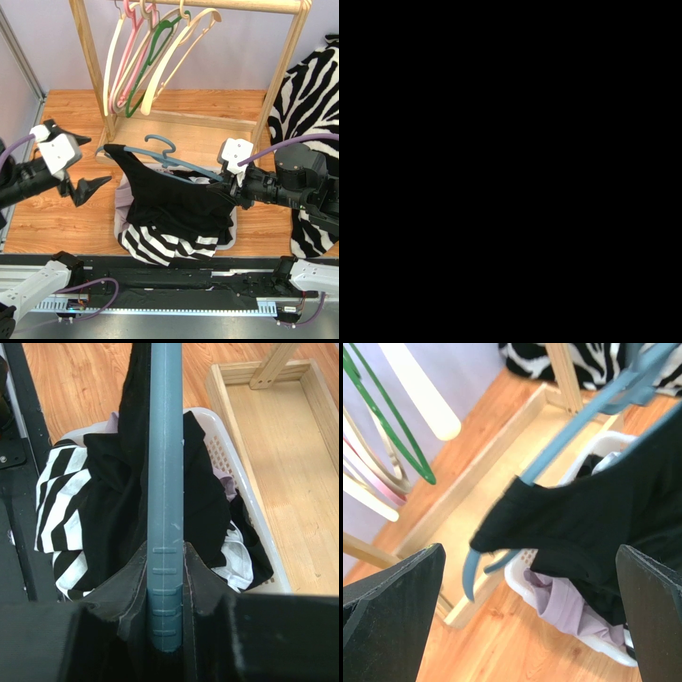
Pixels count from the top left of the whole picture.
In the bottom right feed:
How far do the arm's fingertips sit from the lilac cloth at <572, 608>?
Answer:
30.8 centimeters.
